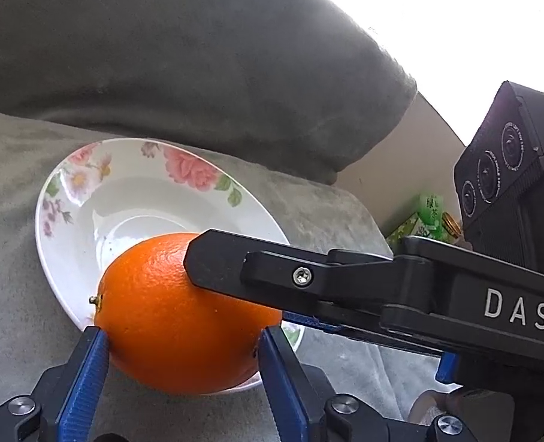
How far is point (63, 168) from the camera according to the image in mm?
183

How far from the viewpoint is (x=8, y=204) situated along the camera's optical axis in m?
0.17

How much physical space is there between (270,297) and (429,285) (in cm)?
4.5

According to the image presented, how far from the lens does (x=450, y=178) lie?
31.46 inches

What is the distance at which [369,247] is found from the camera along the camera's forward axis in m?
0.46

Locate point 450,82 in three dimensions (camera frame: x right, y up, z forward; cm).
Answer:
(92.1, 67.3, 158.7)

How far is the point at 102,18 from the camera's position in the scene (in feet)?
0.72

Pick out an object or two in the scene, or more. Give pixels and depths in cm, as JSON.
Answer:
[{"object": "orange", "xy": [186, 315], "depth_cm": 10.7}]

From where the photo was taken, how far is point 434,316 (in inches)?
2.75

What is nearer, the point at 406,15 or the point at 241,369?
the point at 241,369

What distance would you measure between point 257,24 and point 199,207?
170mm

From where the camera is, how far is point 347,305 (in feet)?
0.30

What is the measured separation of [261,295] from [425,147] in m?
0.63

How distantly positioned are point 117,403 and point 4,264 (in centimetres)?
9.3

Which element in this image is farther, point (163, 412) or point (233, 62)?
point (233, 62)

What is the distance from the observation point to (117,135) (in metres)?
0.28

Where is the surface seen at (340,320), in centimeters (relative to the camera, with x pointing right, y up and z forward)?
(1.9, -2.6, 9.6)
